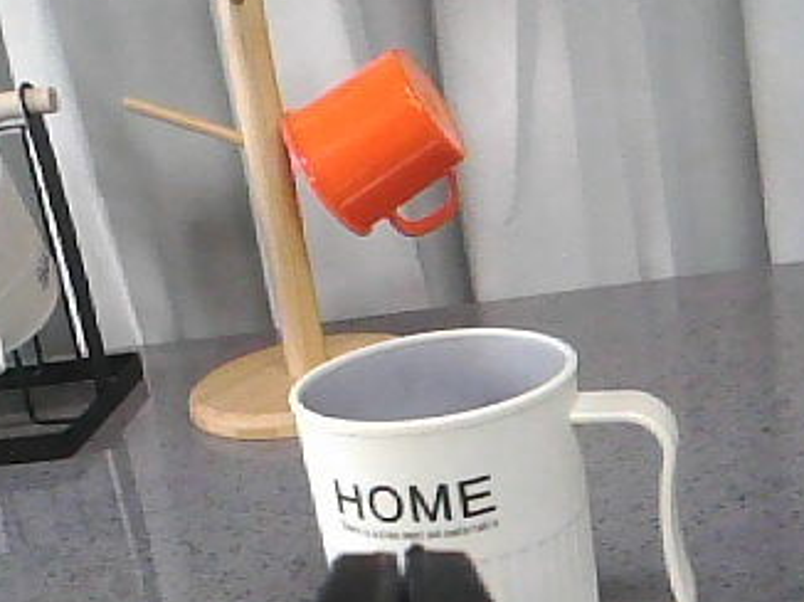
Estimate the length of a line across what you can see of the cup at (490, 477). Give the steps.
Actual size ≈ 13.0 cm
Edge pixels: (315, 370), (693, 601)
Size in the image = √((693 - 315)² + (601 - 370)²) = 443 px
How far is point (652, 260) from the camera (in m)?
0.77
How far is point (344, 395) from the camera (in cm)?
37.8
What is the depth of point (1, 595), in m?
0.48
